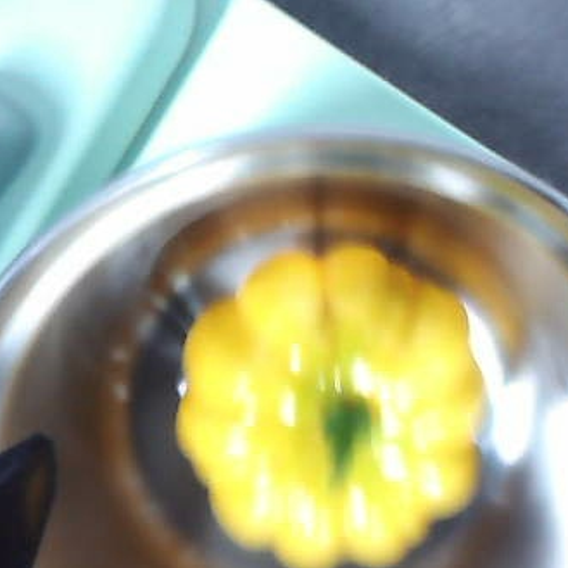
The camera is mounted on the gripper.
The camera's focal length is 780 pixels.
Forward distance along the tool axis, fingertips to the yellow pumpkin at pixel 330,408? 5.6 centimeters
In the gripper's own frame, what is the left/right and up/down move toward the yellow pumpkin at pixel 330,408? left by 0.1 centimeters; down by 2.4 centimeters
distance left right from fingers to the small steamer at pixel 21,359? left by 6.3 centimeters
